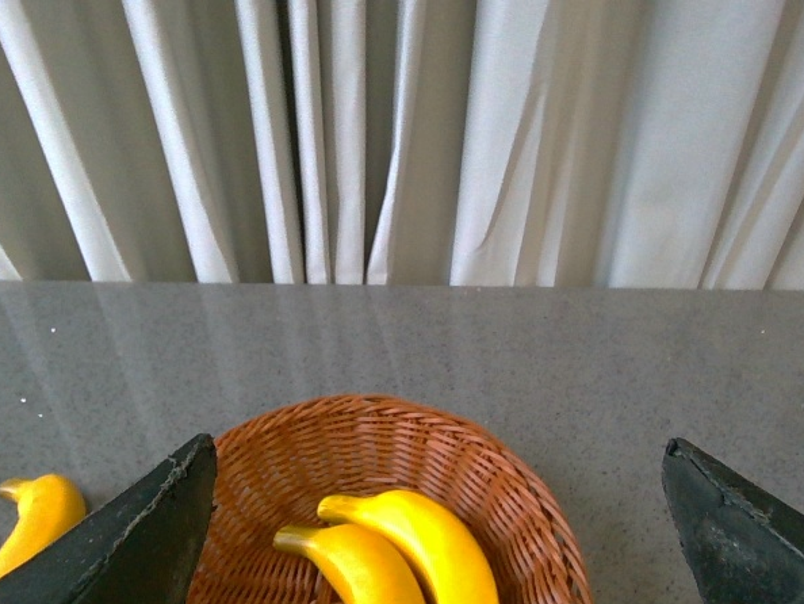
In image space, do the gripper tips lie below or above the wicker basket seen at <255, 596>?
above

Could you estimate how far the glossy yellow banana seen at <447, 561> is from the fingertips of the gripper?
0.203 meters

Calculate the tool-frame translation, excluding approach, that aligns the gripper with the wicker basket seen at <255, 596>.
0.089 meters to the left / 0.215 meters down

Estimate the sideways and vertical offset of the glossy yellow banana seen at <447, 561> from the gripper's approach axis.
0.019 meters to the right / 0.173 meters down

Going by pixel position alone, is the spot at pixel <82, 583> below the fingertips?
yes

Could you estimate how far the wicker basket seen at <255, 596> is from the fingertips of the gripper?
0.259 meters

